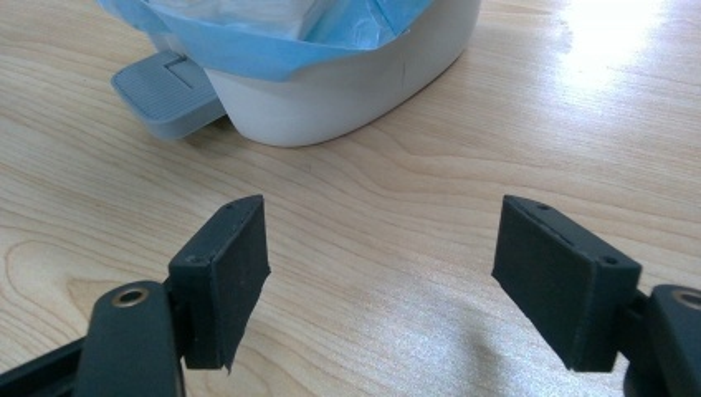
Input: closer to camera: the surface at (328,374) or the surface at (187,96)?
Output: The surface at (328,374)
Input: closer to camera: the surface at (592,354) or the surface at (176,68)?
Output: The surface at (592,354)
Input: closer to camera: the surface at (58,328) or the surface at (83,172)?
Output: The surface at (58,328)
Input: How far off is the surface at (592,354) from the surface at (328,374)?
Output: 7.7 cm
